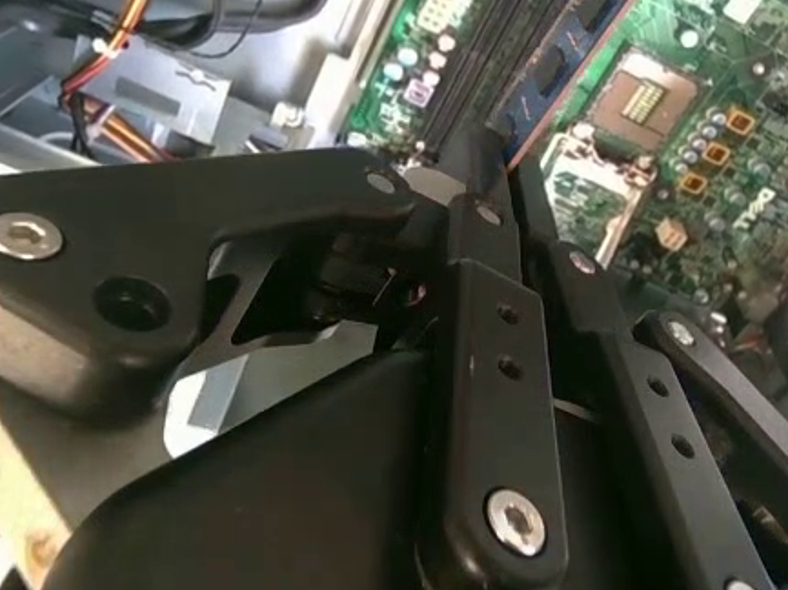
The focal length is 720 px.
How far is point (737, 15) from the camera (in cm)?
31.4
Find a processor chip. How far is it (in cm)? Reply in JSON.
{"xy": [646, 97], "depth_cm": 33.5}
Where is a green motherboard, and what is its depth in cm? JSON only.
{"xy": [785, 73], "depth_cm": 32.8}
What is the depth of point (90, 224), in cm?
7.4
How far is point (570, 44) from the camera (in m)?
0.154
